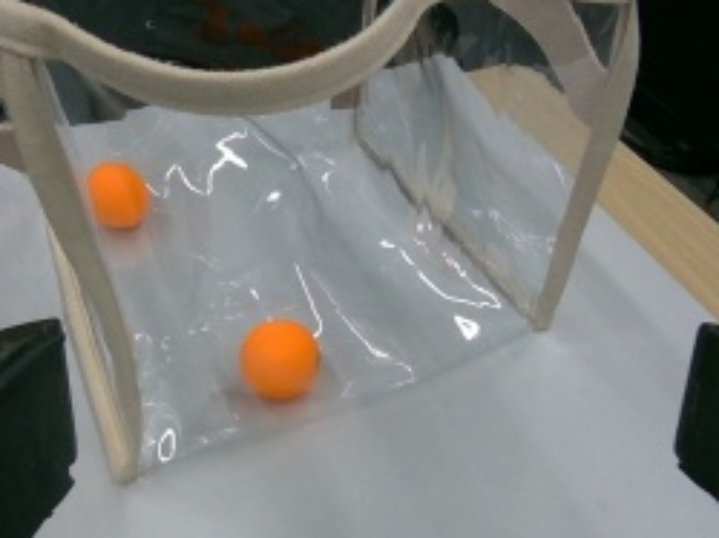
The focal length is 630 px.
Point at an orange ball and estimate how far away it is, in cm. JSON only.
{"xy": [283, 355], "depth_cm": 29.4}
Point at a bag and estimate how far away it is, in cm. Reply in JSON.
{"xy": [358, 110], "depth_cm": 44.5}
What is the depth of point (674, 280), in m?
0.390
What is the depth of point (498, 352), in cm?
34.7
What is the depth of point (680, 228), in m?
0.451
